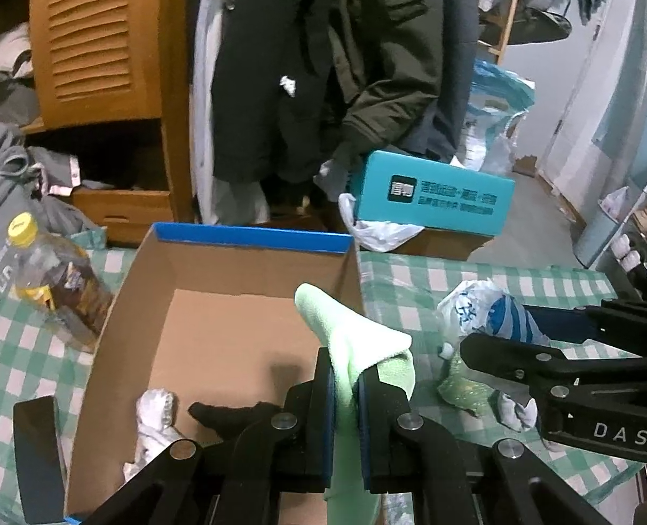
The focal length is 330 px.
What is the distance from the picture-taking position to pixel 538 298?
475 mm

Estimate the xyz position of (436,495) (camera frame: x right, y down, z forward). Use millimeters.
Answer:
(21, 45, 49)

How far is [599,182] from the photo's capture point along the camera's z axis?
1268 mm

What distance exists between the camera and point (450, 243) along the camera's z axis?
69.5cm

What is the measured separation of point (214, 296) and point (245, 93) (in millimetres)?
364

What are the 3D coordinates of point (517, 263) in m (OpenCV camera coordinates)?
(0.756, -0.001, 1.119)

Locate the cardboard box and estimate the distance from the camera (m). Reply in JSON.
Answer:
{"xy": [238, 308], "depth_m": 0.395}

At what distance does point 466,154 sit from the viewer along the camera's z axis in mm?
617

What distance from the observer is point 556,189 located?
158.2 cm

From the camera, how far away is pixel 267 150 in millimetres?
600

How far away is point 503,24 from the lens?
1.923ft

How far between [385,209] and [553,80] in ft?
5.218

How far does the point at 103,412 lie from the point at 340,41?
68.1 cm

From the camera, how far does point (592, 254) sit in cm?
111.4

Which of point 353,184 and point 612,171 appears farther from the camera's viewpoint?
point 612,171

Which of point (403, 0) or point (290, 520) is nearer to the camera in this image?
point (290, 520)

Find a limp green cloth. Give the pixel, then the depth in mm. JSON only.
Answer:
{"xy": [345, 334], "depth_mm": 119}

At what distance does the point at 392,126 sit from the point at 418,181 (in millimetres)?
118

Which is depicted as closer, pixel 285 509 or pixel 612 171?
pixel 285 509
